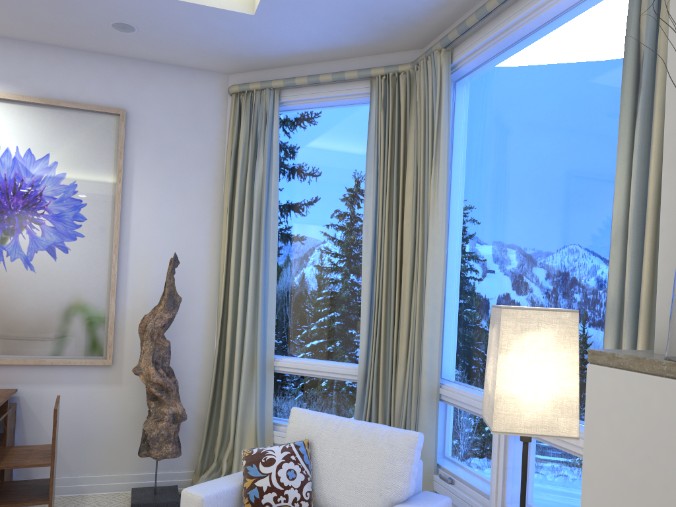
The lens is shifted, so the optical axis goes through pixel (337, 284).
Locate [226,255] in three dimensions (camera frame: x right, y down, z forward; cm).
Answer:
(-65, -17, 342)

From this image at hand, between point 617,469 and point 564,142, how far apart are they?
1.35 meters

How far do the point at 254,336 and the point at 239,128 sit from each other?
4.04 ft

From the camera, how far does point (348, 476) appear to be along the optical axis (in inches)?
87.9

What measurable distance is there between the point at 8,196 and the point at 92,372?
3.49 feet

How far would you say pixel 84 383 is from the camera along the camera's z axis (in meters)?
3.30

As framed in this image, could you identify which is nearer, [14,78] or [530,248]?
[530,248]

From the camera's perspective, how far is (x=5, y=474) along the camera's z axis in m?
3.00

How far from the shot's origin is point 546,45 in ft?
7.21

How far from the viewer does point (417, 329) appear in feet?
9.27

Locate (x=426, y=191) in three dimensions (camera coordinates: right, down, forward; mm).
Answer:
(423, -450, 2808)

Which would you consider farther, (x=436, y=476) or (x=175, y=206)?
(x=175, y=206)

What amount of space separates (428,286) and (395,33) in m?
1.26

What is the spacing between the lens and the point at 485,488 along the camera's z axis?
7.63 feet

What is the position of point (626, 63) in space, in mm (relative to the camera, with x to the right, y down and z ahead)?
(794, -611, 1610)

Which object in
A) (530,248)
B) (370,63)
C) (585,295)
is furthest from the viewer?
(370,63)

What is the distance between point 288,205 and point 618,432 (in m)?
2.61

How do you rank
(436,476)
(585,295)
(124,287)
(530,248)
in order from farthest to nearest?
1. (124,287)
2. (436,476)
3. (530,248)
4. (585,295)

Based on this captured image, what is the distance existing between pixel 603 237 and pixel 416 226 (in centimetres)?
112

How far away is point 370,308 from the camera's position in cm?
307

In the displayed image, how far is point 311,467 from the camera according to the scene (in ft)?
7.68

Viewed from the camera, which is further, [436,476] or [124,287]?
[124,287]

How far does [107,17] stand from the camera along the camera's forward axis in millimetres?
2860
